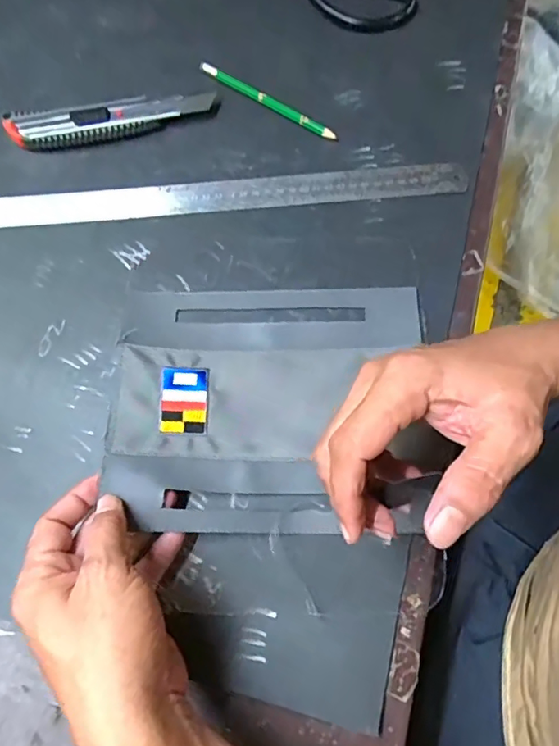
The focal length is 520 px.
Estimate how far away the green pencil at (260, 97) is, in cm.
44.5
